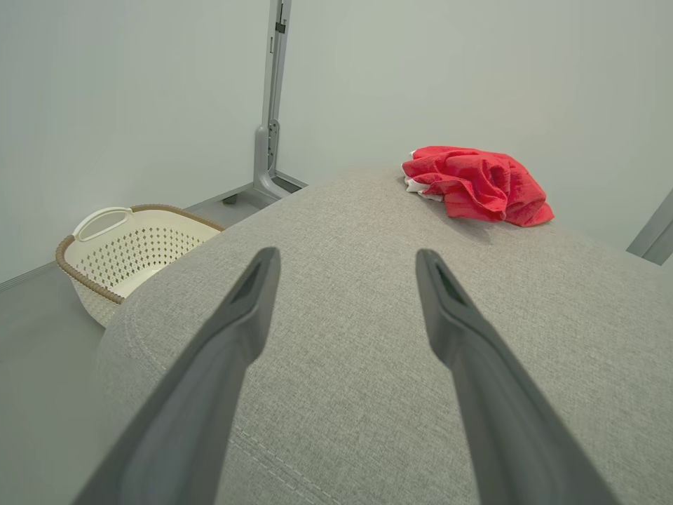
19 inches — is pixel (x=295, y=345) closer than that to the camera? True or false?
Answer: True
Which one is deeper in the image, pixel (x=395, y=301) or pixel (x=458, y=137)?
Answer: Pixel (x=458, y=137)
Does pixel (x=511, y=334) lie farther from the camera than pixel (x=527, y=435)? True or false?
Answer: True
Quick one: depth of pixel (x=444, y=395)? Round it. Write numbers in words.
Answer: Nine inches
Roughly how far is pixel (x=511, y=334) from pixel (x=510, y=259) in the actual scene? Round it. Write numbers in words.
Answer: Five inches
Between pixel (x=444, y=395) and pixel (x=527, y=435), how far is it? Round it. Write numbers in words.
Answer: Eight inches
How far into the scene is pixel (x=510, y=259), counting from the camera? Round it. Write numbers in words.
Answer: Fourteen inches
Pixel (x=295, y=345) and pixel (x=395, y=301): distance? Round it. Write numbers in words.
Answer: Four inches
